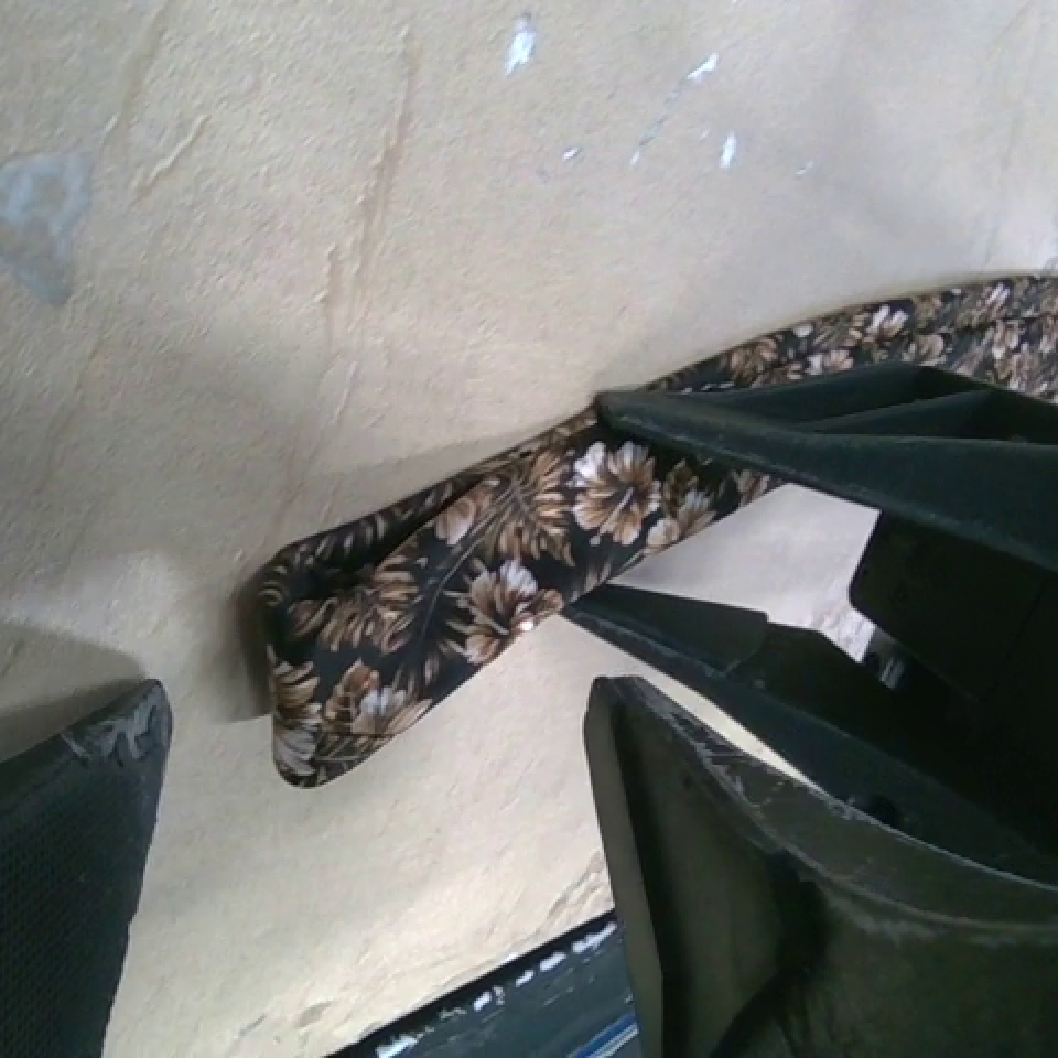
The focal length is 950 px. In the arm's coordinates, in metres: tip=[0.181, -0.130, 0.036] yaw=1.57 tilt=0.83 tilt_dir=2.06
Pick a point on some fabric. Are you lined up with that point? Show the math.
Fabric: at (402, 596)
Going straight down, the gripper lands at: (348, 666)
Gap right in the picture ~ 0.015 m
Gap up in the picture ~ 0.006 m
Picture right, in the arm's axes = (cos(yaw), sin(yaw)) = (cos(1.57), sin(1.57)) = (0.001, 1.000)
Picture up, in the arm's axes = (-sin(yaw), cos(yaw)) = (-1.000, 0.001)
Move = gap right * picture right + gap up * picture up = 0.015 * (0.001, 1.000) + 0.006 * (-1.000, 0.001) = (-0.006, 0.015) m
New position = tip + move = (0.181, -0.130) + (-0.006, 0.015) = (0.175, -0.115) m
Length of the move = sqrt((-0.006)**2 + 0.015**2) = 0.016 m
Lined up (within 0.02 m)? 0.016 < 0.02, so yes
